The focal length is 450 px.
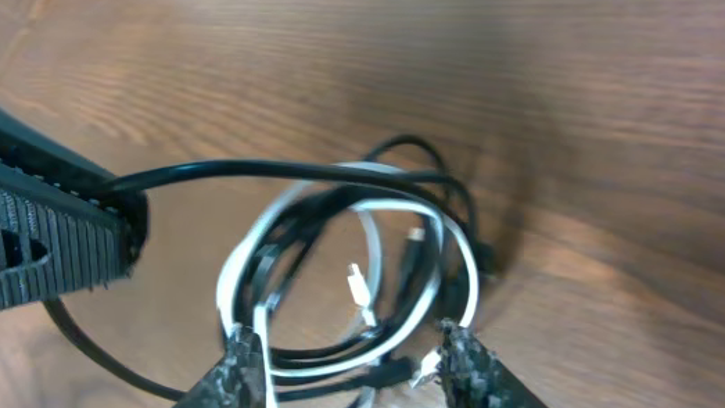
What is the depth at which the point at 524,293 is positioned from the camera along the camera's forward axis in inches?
8.84

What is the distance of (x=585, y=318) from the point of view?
20.8cm

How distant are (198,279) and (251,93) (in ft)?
0.532

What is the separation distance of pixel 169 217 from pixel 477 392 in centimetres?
35.2

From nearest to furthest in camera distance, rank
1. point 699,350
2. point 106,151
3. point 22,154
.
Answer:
point 22,154 → point 699,350 → point 106,151

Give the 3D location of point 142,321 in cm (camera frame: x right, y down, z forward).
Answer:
(-17.5, 9.3, 34.6)

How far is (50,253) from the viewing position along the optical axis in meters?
0.084

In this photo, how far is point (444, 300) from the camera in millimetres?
234

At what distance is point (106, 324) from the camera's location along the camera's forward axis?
36.6 cm

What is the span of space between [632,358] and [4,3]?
3.161 feet

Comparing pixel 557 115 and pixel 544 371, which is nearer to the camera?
pixel 544 371

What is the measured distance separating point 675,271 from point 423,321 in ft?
0.384

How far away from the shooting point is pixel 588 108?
0.244 metres

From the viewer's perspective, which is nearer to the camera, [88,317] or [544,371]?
[544,371]

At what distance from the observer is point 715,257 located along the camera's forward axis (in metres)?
0.195

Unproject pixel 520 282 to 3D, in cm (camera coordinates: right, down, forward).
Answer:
(7.9, 3.9, 22.7)

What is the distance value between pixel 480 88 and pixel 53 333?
1.383 ft

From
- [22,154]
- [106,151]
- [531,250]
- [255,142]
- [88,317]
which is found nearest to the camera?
[22,154]

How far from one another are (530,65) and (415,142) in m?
0.079

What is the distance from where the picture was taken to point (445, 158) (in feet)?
0.894

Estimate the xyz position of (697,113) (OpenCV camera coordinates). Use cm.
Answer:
(15.8, -4.3, 21.9)

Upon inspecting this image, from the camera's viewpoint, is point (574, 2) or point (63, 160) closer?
point (63, 160)

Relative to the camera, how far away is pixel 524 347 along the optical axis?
0.216 meters
